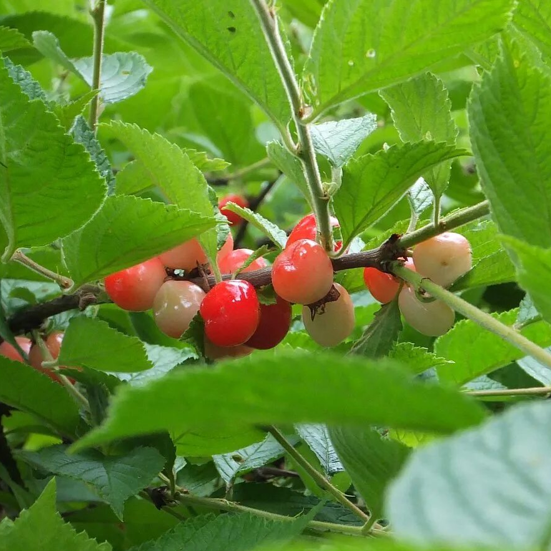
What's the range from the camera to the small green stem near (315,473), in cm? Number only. 25.5
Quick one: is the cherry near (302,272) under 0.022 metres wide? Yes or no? Yes.
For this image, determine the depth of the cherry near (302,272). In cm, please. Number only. 23.3
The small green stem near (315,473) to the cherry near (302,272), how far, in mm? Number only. 47
